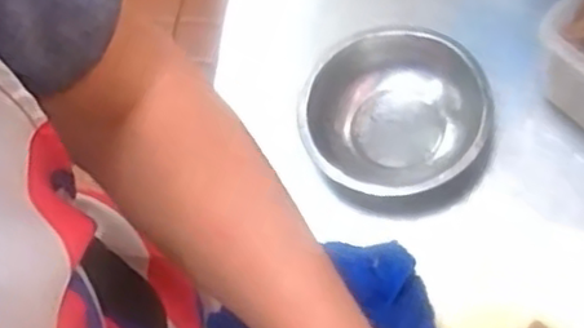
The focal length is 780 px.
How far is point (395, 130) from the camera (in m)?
0.567
